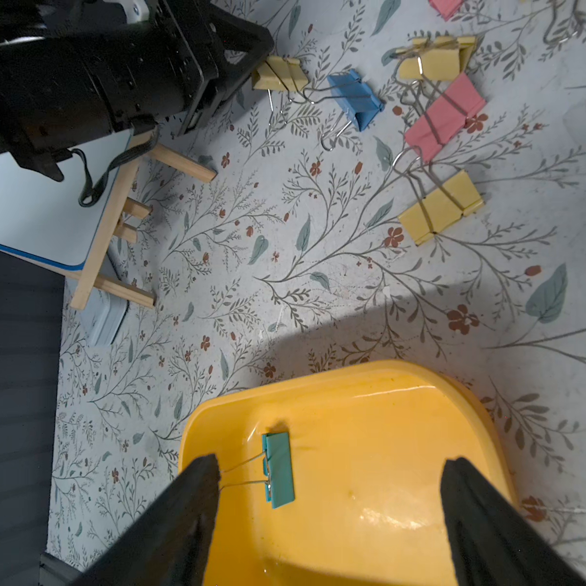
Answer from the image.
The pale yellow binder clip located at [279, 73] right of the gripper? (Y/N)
N
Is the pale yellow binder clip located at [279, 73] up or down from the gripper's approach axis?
up
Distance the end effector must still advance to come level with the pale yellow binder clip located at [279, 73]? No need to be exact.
12 in
